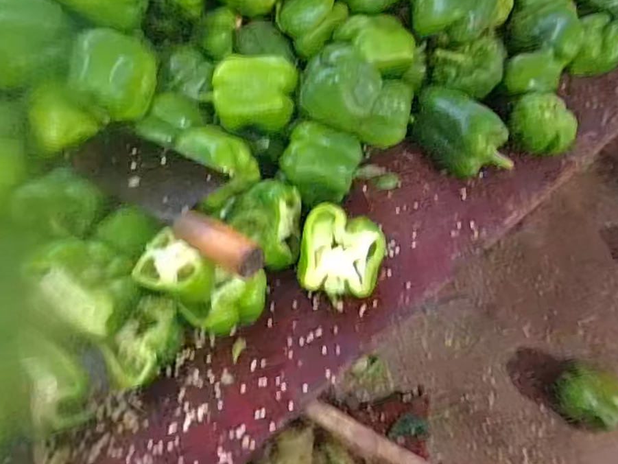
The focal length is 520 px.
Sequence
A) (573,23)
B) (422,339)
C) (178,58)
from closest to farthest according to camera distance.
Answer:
(178,58), (573,23), (422,339)

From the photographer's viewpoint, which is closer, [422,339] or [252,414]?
[252,414]

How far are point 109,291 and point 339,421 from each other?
249mm

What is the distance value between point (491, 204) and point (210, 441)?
1.361 feet

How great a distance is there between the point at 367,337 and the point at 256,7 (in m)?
0.425

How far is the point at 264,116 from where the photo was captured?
571 millimetres

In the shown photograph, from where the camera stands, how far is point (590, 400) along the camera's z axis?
731 millimetres

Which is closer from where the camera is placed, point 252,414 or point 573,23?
point 252,414

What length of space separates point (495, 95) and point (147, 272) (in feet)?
1.694

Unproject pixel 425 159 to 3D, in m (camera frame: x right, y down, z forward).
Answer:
(0.152, -0.094, 0.657)

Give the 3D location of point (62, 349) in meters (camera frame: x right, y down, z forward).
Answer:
(-0.226, 0.108, 0.494)

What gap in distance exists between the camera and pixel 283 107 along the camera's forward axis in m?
0.575

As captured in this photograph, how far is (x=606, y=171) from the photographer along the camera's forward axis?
104.4 centimetres

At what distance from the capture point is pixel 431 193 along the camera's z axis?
2.106 feet

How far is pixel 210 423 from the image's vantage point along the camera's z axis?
0.496 metres

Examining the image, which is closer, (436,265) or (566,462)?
(436,265)

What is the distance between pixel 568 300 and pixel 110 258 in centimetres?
77.0

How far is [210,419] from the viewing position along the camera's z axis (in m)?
0.498

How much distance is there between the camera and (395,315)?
550mm

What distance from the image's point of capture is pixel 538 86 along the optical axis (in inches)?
26.21

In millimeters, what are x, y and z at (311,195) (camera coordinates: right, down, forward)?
(4, -41, 584)

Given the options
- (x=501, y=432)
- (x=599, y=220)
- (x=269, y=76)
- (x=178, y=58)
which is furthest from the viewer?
(x=599, y=220)

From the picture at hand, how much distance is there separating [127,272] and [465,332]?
1.912 ft
